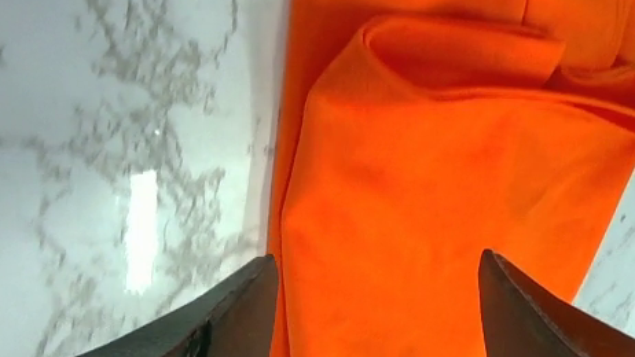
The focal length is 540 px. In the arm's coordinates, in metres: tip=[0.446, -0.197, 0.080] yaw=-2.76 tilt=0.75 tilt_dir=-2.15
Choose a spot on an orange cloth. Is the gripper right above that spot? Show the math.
Orange cloth: at (473, 103)
Going straight down, the gripper lands at: (284, 196)
Offset right in the picture ≈ 0.078 m
Offset up in the picture ≈ 0.022 m
Picture right, in the arm's axes = (cos(yaw), sin(yaw)) = (cos(-2.76), sin(-2.76)) = (-0.928, -0.372)
Picture up, in the arm's axes = (-sin(yaw), cos(yaw)) = (0.372, -0.928)
Move = offset right × picture right + offset up × picture up = 0.078 × (-0.928, -0.372) + 0.022 × (0.372, -0.928) = (-0.064, -0.049) m
New position = tip + move = (0.446, -0.197) + (-0.064, -0.049) = (0.382, -0.246) m
Distance to move = √((-0.064)² + (-0.049)²) = 0.081 m
Lined up (within 0.02 m)? 0.081 ≥ 0.02, so no
